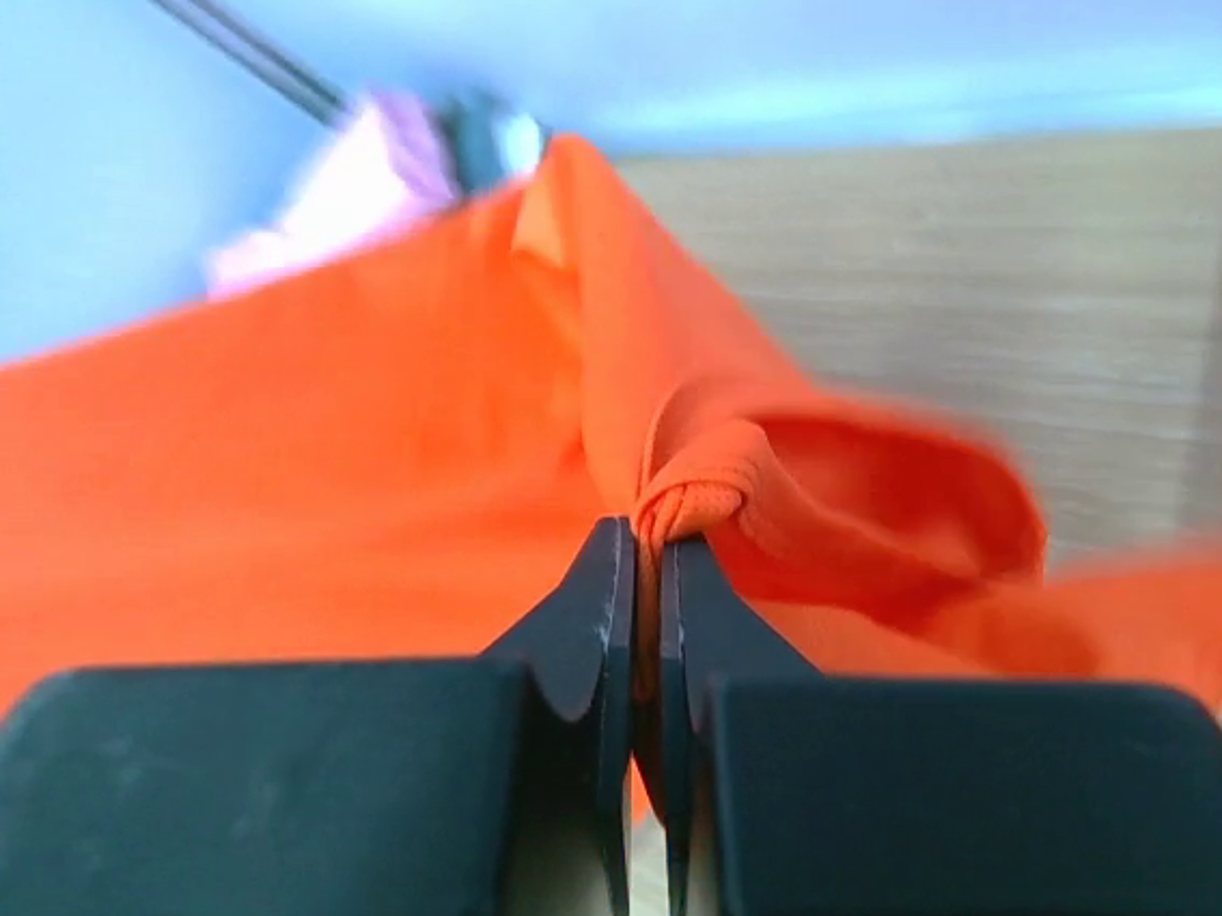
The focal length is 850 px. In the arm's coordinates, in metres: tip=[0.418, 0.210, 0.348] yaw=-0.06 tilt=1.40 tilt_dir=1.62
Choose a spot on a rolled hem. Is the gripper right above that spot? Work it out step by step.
Rolled hem: at (707, 501)
Spot straight below the gripper: (1019, 757)
Gap right in the picture ≈ 0.020 m (measured in the arm's xy plane; from this camera angle, the point appears left of the landing spot)
Gap up in the picture ≈ -0.003 m
Picture right, in the arm's axes = (cos(yaw), sin(yaw)) = (cos(-0.06), sin(-0.06)) = (0.998, -0.060)
Picture up, in the arm's axes = (-sin(yaw), cos(yaw)) = (0.060, 0.998)
Move = gap right · picture right + gap up · picture up = 0.020 · (0.998, -0.060) + (-0.003) · (0.060, 0.998) = (0.020, -0.004) m
New position = tip + move = (0.418, 0.210) + (0.020, -0.004) = (0.438, 0.206) m
Distance to move = √(0.020² + (-0.004)²) = 0.02040 m
Lined up (within 0.02 m)? 0.02040 ≥ 0.02, so no
